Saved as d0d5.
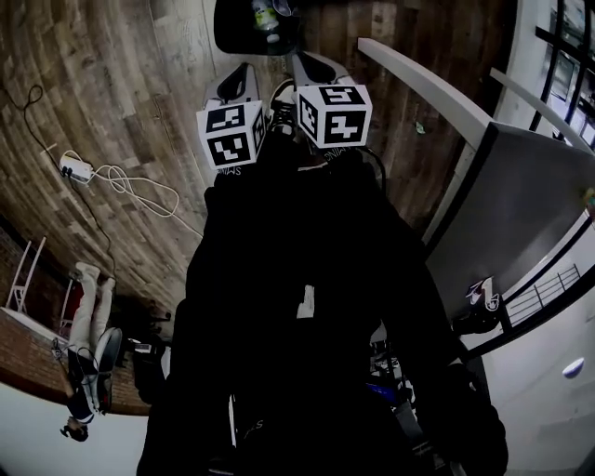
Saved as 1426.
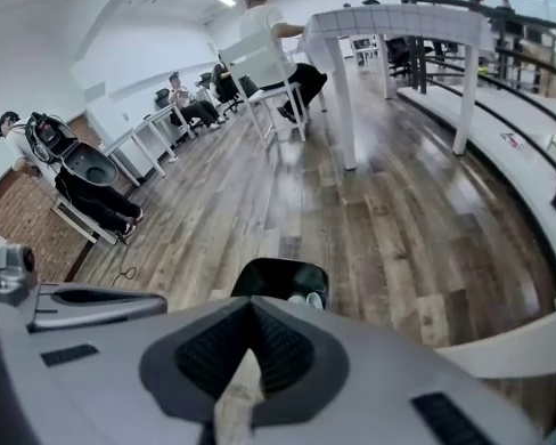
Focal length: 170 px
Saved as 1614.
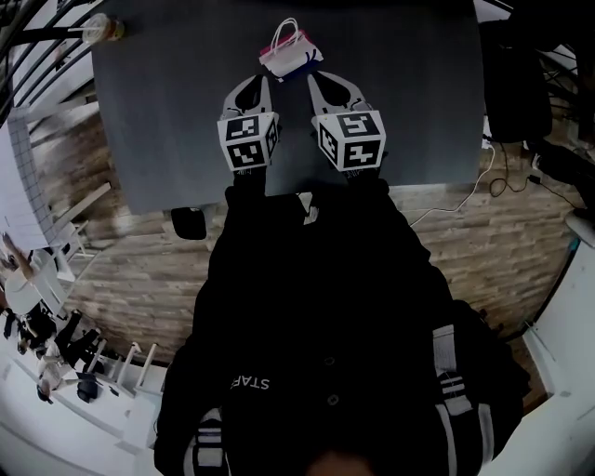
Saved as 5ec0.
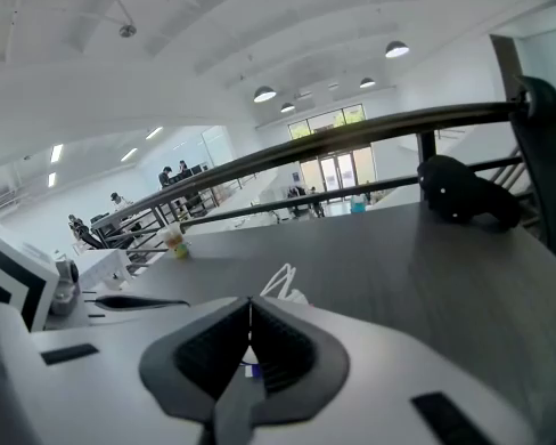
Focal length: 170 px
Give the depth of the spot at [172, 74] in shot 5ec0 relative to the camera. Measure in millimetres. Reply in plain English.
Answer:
Measured from the camera, the spot at [172, 74] in shot 5ec0 is 2532 millimetres away.
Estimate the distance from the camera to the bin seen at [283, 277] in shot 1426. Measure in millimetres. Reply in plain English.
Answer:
The estimated depth of the bin seen at [283, 277] in shot 1426 from the camera is 498 millimetres.
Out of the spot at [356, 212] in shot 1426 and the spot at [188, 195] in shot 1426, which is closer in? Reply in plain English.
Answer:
Between the spot at [356, 212] in shot 1426 and the spot at [188, 195] in shot 1426, the lens is nearest to the spot at [356, 212] in shot 1426.
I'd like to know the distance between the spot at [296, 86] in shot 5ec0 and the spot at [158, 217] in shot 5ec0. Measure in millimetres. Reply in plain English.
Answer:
Measured in 3D, the distance from the spot at [296, 86] in shot 5ec0 to the spot at [158, 217] in shot 5ec0 is 6374 millimetres.
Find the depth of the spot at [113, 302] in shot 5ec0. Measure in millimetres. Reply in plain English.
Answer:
Measured from the camera, the spot at [113, 302] in shot 5ec0 is 115 millimetres away.
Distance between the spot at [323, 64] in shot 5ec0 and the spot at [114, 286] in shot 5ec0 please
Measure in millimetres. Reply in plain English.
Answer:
As the crow flies, the spot at [323, 64] in shot 5ec0 to the spot at [114, 286] in shot 5ec0 is 7381 millimetres.
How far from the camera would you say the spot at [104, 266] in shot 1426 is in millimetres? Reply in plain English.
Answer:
The camera is separated from the spot at [104, 266] in shot 1426 by 1110 millimetres.
